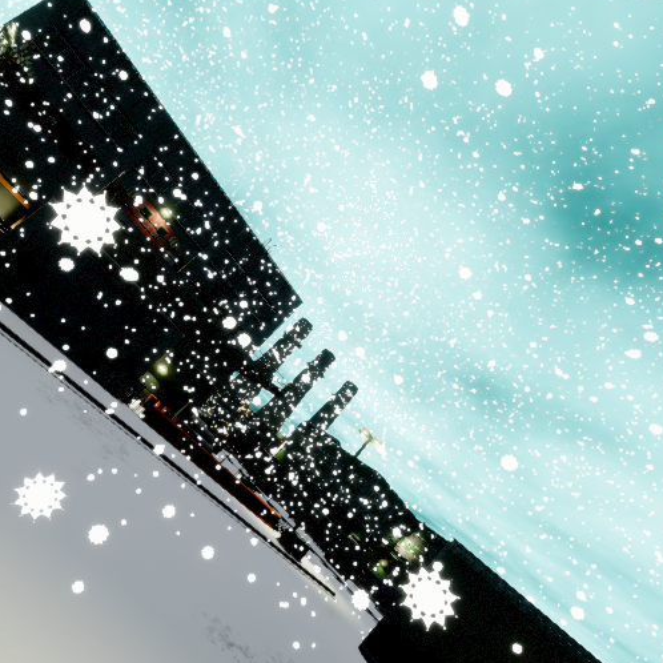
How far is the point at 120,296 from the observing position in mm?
21307

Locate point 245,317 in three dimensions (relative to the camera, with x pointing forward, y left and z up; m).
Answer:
(34.11, 7.15, 1.07)

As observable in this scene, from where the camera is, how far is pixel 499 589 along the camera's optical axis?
25.7ft

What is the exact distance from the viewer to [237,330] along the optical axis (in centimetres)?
3389

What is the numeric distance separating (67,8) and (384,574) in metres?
75.8

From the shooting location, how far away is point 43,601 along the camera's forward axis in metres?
4.85

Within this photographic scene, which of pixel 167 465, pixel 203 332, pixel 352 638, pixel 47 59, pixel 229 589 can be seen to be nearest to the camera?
pixel 229 589

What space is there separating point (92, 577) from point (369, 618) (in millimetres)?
35541

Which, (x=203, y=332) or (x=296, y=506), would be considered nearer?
(x=203, y=332)

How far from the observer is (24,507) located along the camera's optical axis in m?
1.38

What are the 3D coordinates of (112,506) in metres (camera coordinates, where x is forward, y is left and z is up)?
(9.32, 5.13, -4.08)

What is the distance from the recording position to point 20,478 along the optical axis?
6915 millimetres

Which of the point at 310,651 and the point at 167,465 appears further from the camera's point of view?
the point at 167,465

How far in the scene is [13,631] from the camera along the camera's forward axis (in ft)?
13.5

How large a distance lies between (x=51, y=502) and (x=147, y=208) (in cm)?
3072

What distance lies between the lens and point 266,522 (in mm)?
28845

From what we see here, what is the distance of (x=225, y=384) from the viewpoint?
3253cm

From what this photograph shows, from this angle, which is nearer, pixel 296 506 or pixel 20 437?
pixel 20 437

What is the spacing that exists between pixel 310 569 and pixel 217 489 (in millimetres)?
9466

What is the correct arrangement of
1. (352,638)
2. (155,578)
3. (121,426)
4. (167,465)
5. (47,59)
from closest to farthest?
(155,578), (121,426), (167,465), (352,638), (47,59)

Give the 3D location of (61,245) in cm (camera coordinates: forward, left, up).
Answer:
(1915, 1278, 402)

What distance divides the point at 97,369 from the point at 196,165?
54.2 feet

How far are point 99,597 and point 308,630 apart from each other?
11242 millimetres
